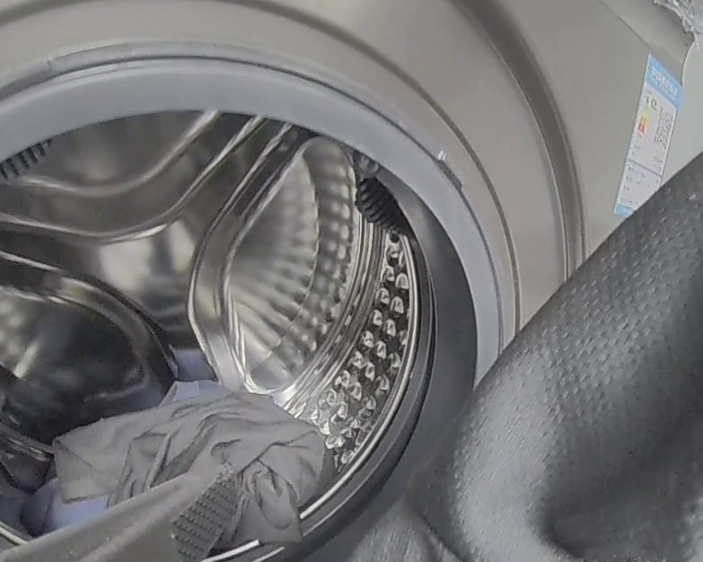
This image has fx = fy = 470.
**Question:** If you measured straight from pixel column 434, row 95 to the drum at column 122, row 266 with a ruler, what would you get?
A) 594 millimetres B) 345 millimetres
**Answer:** B

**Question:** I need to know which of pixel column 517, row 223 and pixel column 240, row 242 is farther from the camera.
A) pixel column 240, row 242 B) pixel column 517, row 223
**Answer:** A

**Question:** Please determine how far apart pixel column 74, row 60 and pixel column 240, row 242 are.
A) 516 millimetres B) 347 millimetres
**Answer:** B

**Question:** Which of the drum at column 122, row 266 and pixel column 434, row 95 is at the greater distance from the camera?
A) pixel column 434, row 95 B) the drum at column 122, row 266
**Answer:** B

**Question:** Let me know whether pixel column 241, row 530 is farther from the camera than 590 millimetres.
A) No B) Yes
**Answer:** A

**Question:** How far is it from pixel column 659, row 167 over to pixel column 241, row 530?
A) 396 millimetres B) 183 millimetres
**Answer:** A

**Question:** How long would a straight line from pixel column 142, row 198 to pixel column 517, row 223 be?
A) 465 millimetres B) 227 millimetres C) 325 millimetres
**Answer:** C

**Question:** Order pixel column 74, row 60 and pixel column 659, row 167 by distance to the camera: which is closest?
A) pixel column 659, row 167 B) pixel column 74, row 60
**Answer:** B

